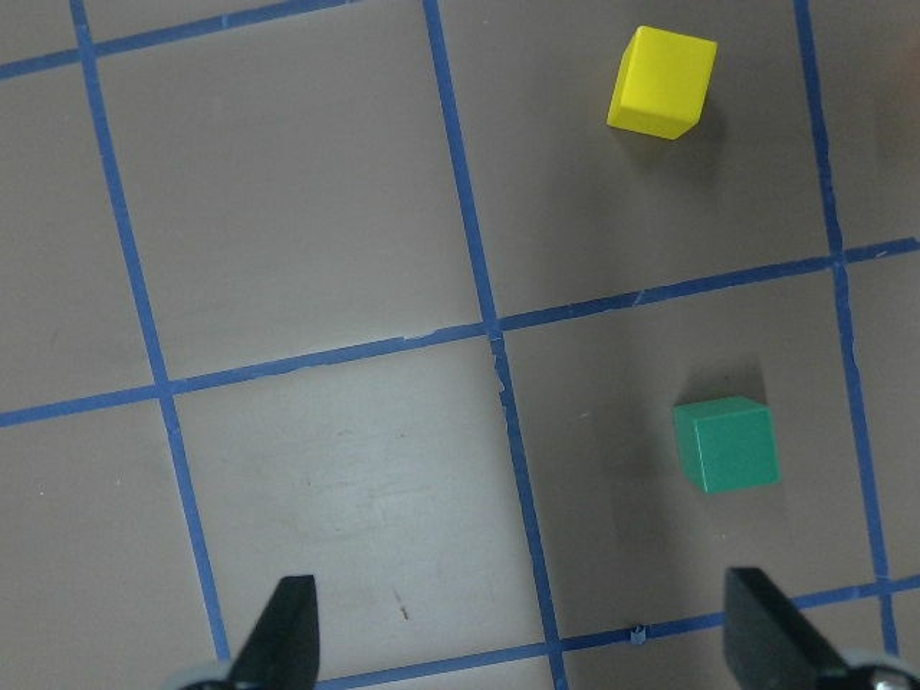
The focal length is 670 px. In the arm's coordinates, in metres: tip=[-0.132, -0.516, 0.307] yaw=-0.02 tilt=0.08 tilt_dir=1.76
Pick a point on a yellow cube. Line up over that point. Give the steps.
Yellow cube: at (666, 68)
Spot straight below the gripper: (492, 412)
Gap right in the picture: about 0.108 m
Gap up in the picture: about 0.214 m
Picture right, in the arm's axes = (cos(yaw), sin(yaw)) = (cos(-0.02), sin(-0.02)) = (1.000, -0.020)
Picture up, in the arm's axes = (-sin(yaw), cos(yaw)) = (0.020, 1.000)
Move = gap right * picture right + gap up * picture up = 0.108 * (1.000, -0.020) + 0.214 * (0.020, 1.000) = (0.112, 0.212) m
New position = tip + move = (-0.132, -0.516) + (0.112, 0.212) = (-0.020, -0.304) m
Length of the move = sqrt(0.112^2 + 0.212^2) = 0.240 m
Lined up to begin with (within 0.02 m)? 0.240 >= 0.02, so no
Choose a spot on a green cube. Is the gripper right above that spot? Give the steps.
Green cube: at (726, 442)
Spot straight below the gripper: (492, 412)
Gap right in the picture: about 0.147 m
Gap up in the picture: about -0.015 m
Picture right, in the arm's axes = (cos(yaw), sin(yaw)) = (cos(-0.02), sin(-0.02)) = (1.000, -0.020)
Picture up, in the arm's axes = (-sin(yaw), cos(yaw)) = (0.020, 1.000)
Move = gap right * picture right + gap up * picture up = 0.147 * (1.000, -0.020) + (-0.015) * (0.020, 1.000) = (0.147, -0.018) m
New position = tip + move = (-0.132, -0.516) + (0.147, -0.018) = (0.015, -0.534) m
Length of the move = sqrt(0.147^2 + (-0.018)^2) = 0.148 m
Lined up (within 0.02 m)? 0.148 >= 0.02, so no
